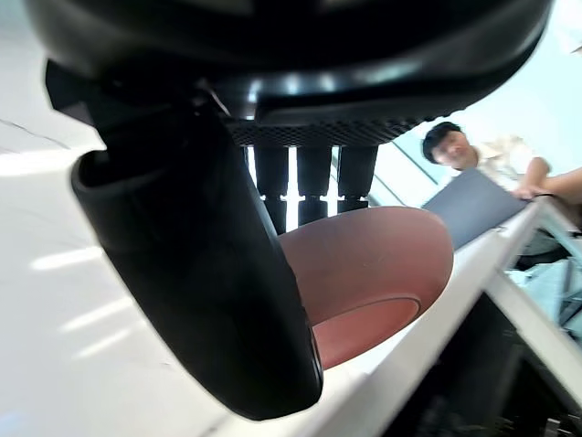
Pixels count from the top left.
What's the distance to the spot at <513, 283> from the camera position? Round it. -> 21 in.
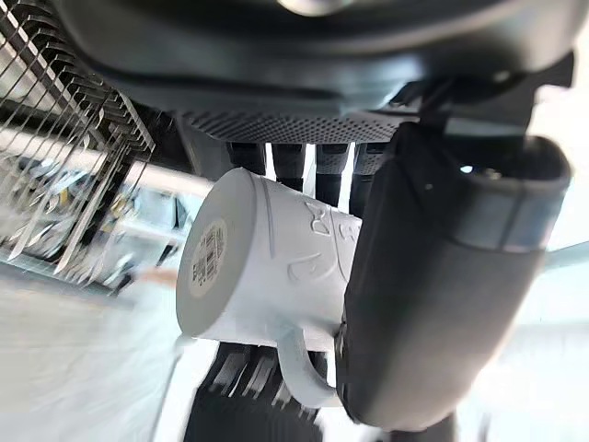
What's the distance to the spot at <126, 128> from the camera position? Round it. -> 22 in.
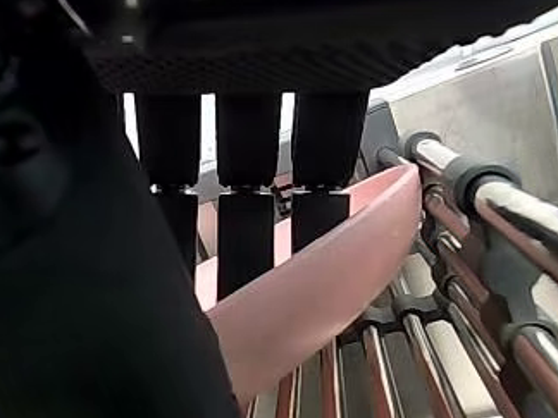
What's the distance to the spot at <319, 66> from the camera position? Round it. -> 3 in.
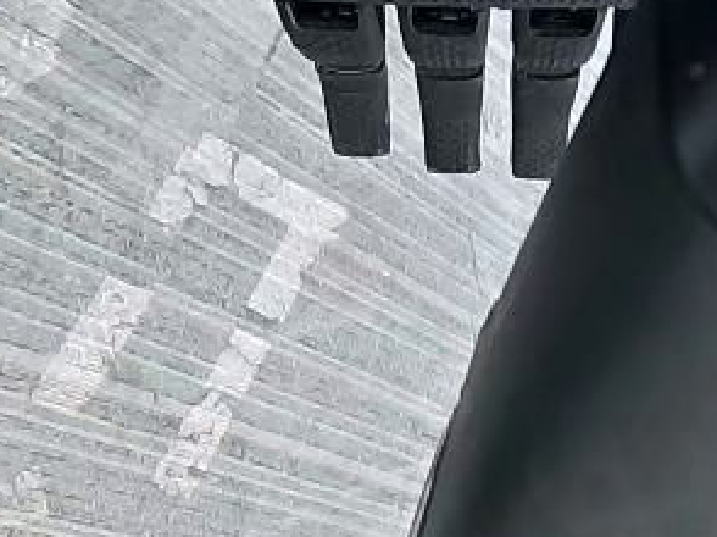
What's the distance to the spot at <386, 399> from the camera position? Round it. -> 31 in.
